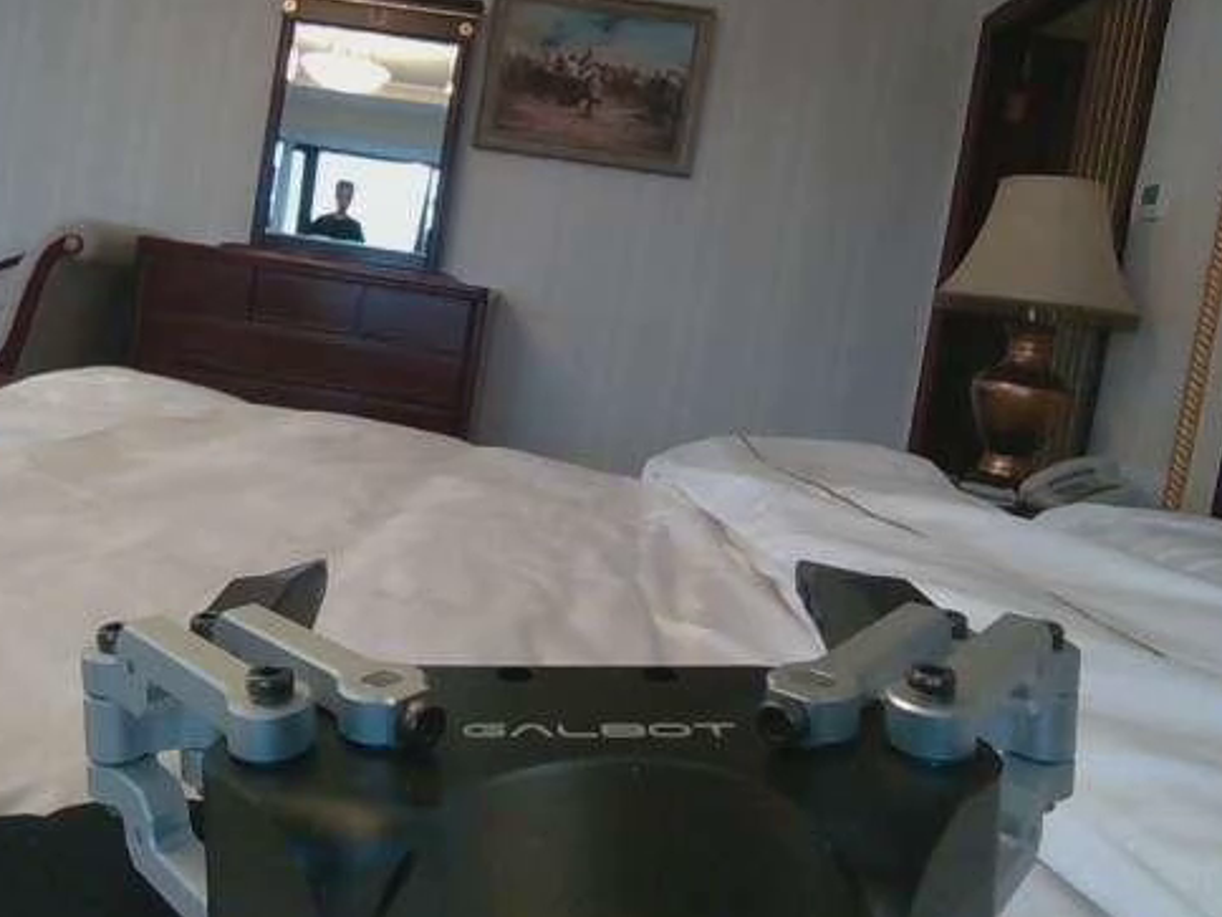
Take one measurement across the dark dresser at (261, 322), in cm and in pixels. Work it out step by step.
Physical size ≈ 113.0 cm
Edge pixels: (137, 301), (481, 360)
Size in pixels = sqrt((481 - 137)^2 + (360 - 301)^2) = 349 px
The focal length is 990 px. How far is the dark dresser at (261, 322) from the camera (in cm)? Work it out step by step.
Distance from the camera = focal length * physical size / size in pixels = 990 * 113.0 / 349 = 320.5 cm
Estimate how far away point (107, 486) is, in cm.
94.4
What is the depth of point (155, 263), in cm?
318.3
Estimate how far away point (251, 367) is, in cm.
318.3
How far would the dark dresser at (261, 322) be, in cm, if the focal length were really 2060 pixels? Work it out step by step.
Distance from the camera = focal length * physical size / size in pixels = 2060 * 113.0 / 349 = 667.0 cm
